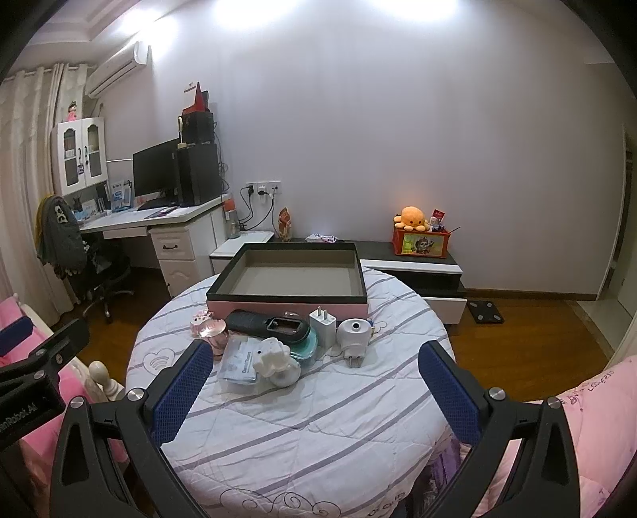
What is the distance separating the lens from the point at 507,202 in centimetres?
126.4

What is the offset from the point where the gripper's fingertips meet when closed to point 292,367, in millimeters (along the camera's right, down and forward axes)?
(-29, 82, 164)

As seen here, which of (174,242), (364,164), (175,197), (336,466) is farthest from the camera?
(175,197)

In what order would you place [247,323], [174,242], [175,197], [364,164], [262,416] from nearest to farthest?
[262,416], [247,323], [174,242], [364,164], [175,197]

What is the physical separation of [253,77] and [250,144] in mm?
479

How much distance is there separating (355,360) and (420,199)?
4.474 ft

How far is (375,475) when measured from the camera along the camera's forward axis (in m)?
0.183

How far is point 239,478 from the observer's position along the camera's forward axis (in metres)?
0.181

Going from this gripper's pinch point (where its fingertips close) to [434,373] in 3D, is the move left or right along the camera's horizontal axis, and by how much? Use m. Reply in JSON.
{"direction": "right", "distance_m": 0.050}

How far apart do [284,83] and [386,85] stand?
0.619 meters

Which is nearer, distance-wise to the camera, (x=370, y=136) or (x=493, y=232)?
(x=370, y=136)

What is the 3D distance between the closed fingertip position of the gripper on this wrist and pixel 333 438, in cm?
18.0

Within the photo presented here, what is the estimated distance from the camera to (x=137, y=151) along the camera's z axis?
1496 mm

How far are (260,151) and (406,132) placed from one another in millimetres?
921

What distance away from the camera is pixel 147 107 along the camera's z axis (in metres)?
1.305

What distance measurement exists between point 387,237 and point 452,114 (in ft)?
3.111

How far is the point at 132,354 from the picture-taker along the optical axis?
328 mm

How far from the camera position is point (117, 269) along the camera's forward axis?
1518 millimetres

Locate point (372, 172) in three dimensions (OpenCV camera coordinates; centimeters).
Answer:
(35.5, -61.1, 138.2)

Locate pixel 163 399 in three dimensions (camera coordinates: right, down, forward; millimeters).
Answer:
(-51, 42, 63)

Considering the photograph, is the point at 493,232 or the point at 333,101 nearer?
the point at 333,101

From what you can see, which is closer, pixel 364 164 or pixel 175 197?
pixel 364 164

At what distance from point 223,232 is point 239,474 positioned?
1525mm

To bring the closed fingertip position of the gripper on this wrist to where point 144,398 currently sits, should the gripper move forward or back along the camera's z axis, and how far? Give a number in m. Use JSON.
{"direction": "back", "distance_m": 0.069}

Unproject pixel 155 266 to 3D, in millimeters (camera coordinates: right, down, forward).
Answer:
(-1509, -64, 2000)

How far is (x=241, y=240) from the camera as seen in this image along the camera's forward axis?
1531 mm

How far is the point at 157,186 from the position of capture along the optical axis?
1.443m
